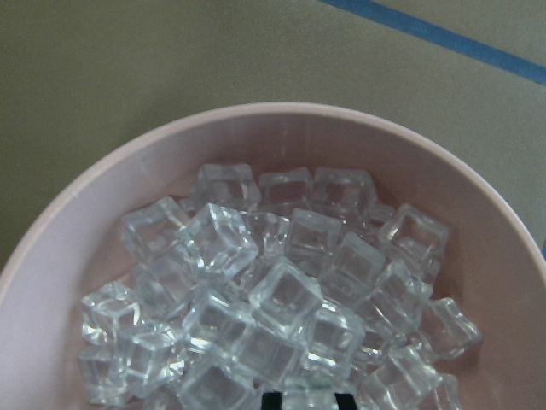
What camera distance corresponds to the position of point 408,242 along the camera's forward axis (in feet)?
0.566

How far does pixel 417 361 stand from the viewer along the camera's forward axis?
175mm

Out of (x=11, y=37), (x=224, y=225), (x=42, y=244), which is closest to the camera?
(x=42, y=244)

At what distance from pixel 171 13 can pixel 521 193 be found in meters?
0.228

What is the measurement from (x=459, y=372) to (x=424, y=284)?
1.89 inches

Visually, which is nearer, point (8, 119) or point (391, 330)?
point (391, 330)

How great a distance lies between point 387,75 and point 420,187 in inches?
3.84

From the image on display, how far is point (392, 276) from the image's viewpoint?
0.566 feet

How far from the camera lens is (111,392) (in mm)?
169

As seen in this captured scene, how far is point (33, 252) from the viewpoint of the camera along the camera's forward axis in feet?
0.404

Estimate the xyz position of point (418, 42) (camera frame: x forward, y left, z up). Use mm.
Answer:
(228, -83, 93)

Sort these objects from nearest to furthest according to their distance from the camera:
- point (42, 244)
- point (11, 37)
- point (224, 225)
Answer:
1. point (42, 244)
2. point (224, 225)
3. point (11, 37)

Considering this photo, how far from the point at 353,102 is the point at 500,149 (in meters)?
0.093

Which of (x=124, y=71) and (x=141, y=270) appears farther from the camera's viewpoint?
(x=124, y=71)

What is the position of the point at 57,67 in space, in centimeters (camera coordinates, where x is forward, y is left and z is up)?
(21.3, 11.7, 7.3)

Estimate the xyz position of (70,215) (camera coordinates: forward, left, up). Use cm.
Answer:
(12.7, 6.6, -0.4)

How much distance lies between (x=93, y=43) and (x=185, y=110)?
2.39 inches

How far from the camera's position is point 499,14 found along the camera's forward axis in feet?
0.759

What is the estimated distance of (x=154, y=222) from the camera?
0.549ft

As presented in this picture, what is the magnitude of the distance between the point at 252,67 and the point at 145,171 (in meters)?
0.109

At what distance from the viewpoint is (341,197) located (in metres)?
0.176

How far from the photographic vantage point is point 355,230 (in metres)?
0.175
